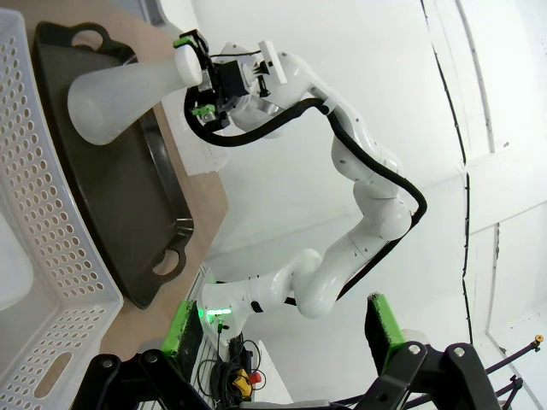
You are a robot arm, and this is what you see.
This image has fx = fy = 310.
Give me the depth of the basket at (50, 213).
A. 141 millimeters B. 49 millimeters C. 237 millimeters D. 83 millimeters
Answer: C.
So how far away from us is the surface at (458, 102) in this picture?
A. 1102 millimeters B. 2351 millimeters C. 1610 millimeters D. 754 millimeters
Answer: A.
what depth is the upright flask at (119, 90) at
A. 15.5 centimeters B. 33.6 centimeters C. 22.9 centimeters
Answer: B.
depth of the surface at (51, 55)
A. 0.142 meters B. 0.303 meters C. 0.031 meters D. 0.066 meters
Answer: B.
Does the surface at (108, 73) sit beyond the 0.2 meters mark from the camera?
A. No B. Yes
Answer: B.
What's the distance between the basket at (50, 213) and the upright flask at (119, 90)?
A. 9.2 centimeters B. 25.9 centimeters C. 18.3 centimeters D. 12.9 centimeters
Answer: C.
